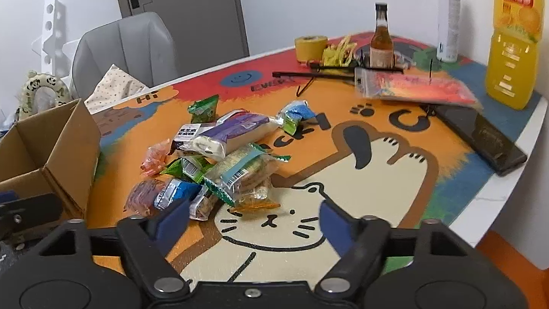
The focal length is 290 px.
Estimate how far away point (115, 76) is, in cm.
106.5
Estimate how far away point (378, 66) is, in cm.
53.1
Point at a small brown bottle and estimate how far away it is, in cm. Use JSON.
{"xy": [381, 48], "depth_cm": 51.4}
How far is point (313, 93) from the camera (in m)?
0.504
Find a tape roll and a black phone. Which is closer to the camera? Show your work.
Tape roll: at (309, 48), depth ≈ 62.3 cm
Black phone: at (467, 116), depth ≈ 34.7 cm
Comparison: 34.7 < 62.3
Answer: black phone
